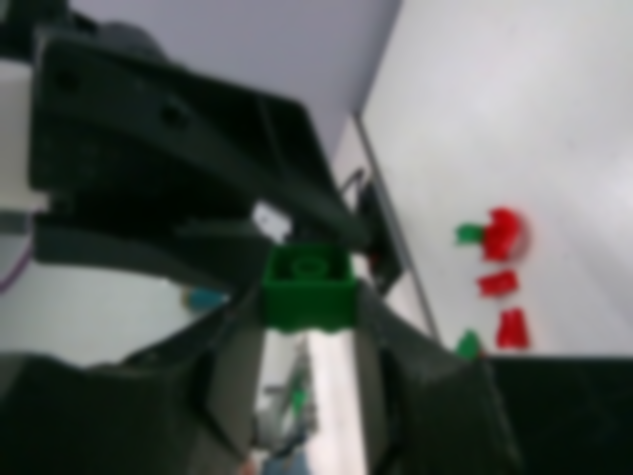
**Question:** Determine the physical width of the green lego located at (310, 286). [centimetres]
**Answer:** 3.1 centimeters

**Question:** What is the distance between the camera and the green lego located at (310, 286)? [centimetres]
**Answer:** 13.0 centimeters

